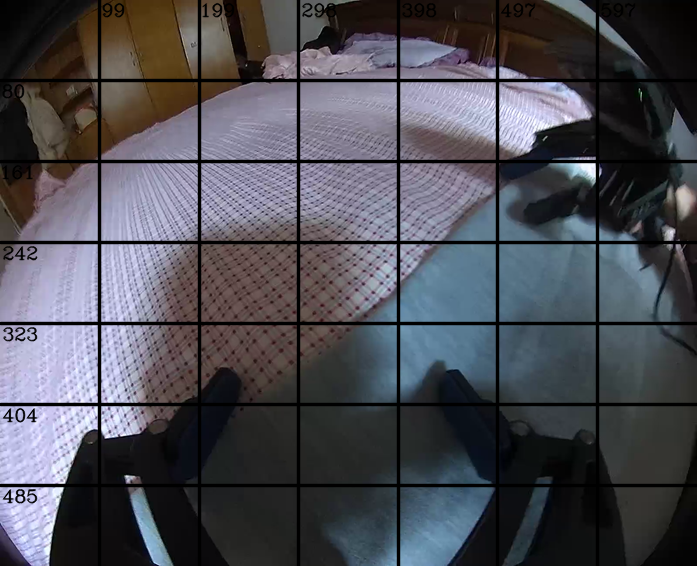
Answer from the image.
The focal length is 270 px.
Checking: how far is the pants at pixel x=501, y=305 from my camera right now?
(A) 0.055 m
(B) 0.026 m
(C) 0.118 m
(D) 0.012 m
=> (C)
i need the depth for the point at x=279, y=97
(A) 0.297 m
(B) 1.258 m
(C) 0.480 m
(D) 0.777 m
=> (C)
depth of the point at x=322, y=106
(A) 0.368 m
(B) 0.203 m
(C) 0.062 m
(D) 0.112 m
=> (A)
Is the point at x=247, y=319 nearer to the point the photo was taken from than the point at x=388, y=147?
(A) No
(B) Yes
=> (B)
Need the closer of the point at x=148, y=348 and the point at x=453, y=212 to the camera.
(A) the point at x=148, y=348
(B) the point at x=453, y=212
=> (A)
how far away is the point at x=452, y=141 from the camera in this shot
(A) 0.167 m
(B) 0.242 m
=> (B)
